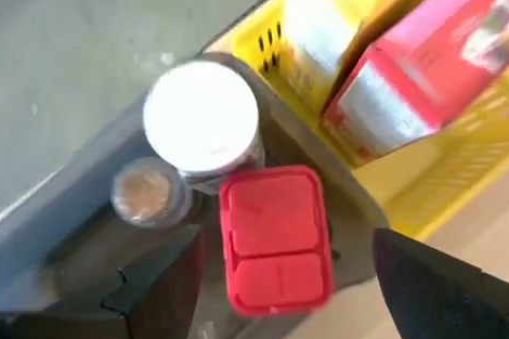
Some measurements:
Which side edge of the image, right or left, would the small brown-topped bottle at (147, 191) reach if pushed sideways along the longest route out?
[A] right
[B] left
A

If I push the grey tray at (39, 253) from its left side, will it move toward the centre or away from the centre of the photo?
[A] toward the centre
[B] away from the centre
A

